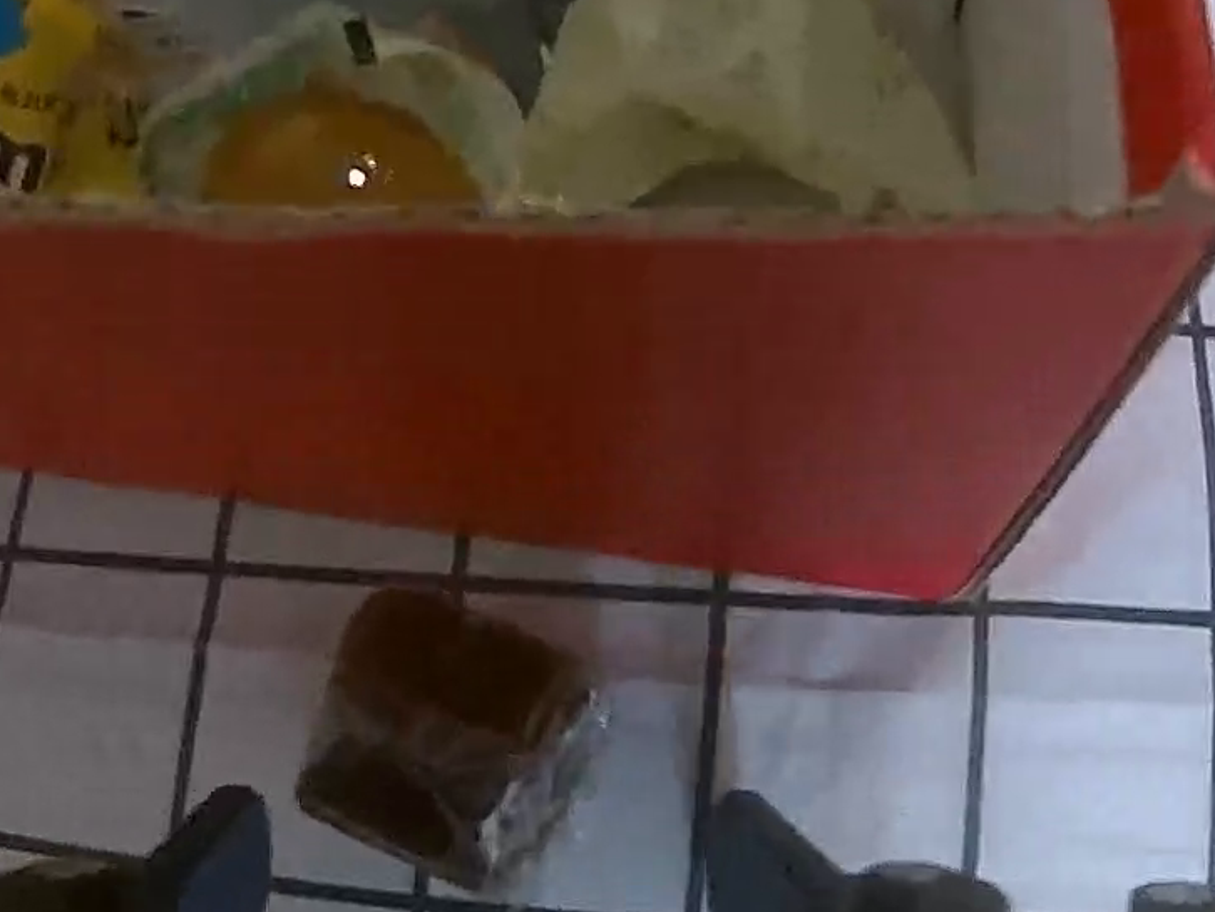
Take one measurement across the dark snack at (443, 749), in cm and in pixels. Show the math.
Physical size: about 3.2 cm
Endpoints: (394, 854), (503, 623)
Size in the image = sqrt((503 - 394)^2 + (854 - 623)^2) = 255 px
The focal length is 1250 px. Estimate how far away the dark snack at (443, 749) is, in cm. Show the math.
Depth = focal length * physical size / size in the image = 1250 * 3.2 / 255 = 15.7 cm
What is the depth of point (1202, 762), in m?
0.155
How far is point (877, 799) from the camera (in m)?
0.162
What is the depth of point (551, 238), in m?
0.077
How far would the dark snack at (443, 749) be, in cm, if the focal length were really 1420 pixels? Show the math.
Depth = focal length * physical size / size in the image = 1420 * 3.2 / 255 = 17.8 cm
